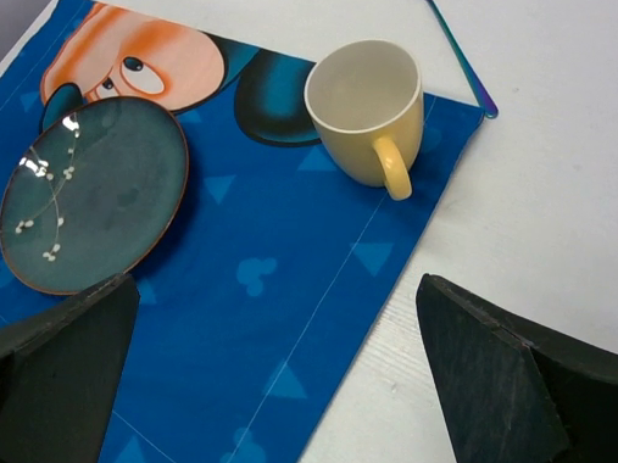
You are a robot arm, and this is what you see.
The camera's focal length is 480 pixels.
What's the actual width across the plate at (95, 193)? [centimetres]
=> 21.2
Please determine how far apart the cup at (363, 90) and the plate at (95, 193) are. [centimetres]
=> 28.5
